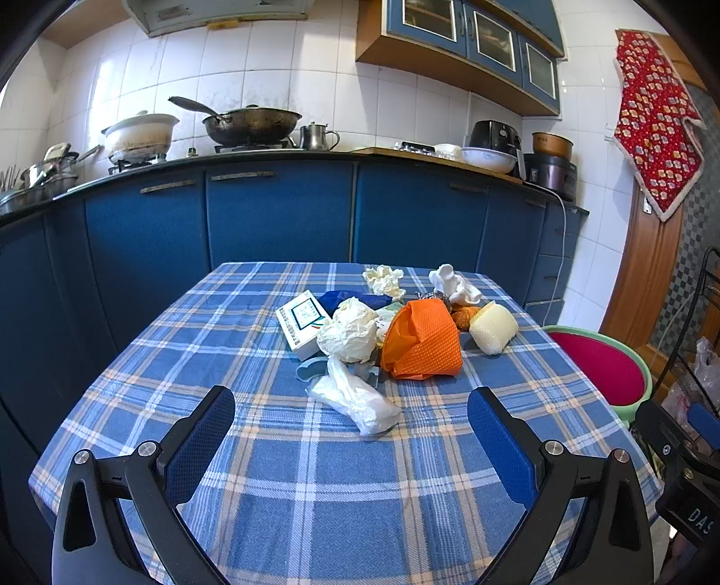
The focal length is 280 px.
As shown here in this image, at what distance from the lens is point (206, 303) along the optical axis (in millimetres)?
379

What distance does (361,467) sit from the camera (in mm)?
168

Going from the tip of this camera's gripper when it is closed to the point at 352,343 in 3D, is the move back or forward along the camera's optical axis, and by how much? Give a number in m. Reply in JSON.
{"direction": "forward", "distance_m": 0.077}

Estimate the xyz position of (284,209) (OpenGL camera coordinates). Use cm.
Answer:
(-17.1, 24.4, -64.7)

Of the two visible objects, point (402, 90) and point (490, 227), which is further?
point (402, 90)

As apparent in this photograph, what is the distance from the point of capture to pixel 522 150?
1288 millimetres

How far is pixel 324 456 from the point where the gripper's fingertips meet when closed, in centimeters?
8.5

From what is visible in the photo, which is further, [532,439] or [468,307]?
[468,307]

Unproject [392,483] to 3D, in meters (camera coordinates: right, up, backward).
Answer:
(0.026, -0.116, -0.156)

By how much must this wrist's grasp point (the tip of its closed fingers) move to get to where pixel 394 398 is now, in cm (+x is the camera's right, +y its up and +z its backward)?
(3.7, -4.5, -10.2)

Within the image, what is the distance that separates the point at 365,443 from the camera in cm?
18.6

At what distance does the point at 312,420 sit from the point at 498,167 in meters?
0.962

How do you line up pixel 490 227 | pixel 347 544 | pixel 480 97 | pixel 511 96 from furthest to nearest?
pixel 480 97 > pixel 511 96 > pixel 490 227 > pixel 347 544

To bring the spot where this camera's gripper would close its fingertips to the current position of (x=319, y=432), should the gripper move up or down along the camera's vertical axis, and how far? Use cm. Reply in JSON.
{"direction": "down", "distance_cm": 6.0}

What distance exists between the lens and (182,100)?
43.6cm

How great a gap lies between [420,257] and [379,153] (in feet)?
1.132

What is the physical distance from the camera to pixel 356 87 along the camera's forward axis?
0.946m

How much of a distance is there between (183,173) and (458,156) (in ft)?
3.119

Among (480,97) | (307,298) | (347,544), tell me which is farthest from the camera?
(480,97)

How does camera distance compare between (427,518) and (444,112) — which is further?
(444,112)

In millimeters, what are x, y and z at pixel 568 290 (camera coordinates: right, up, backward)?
(1188, 97, -1193)

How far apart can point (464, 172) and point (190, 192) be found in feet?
2.542

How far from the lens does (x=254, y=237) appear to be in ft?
2.144

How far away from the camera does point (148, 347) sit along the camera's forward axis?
0.882 feet

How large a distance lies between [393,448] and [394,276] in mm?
258

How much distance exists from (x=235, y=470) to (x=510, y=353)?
309mm

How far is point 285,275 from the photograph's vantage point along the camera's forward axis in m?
0.494
